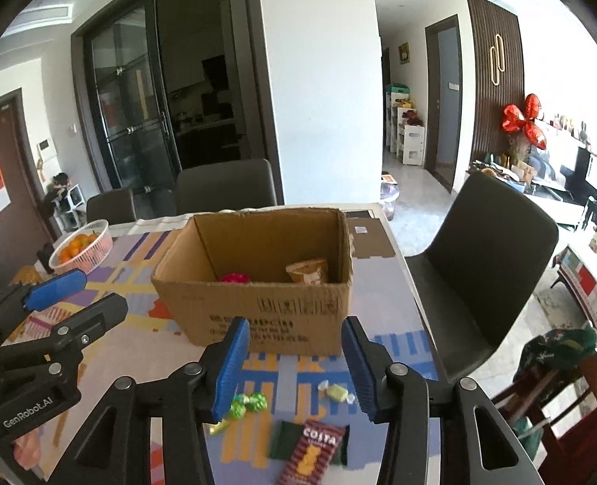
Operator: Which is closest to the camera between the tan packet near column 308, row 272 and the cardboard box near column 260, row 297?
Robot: the cardboard box
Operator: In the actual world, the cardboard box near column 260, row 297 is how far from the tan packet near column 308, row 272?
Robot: 5.6 in
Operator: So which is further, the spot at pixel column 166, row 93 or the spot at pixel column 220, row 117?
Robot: the spot at pixel column 220, row 117
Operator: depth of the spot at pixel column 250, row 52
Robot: 42.8 in
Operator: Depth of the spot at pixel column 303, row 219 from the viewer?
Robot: 13.7 in
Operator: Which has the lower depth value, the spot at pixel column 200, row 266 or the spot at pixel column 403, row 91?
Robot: the spot at pixel column 200, row 266
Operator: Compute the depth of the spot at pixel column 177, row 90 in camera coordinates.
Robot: 114.1 in
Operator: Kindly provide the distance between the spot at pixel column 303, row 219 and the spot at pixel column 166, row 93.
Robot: 62.6 in
